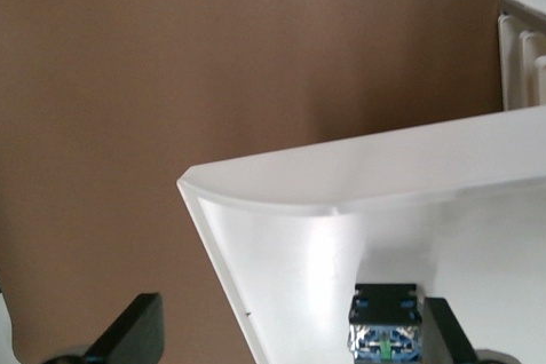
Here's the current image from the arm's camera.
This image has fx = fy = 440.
[request] Project the fingertip-to-button at (386, 332) vector onto the approach axis: how long is it?
[reply] To be level with the button at (386, 332), the gripper must still advance 45mm.
[request] Side offset from my fingertips to the button at (386, 332)?
[reply] I need to move sideways to line up with the button at (386, 332), and the move is 40mm to the right.
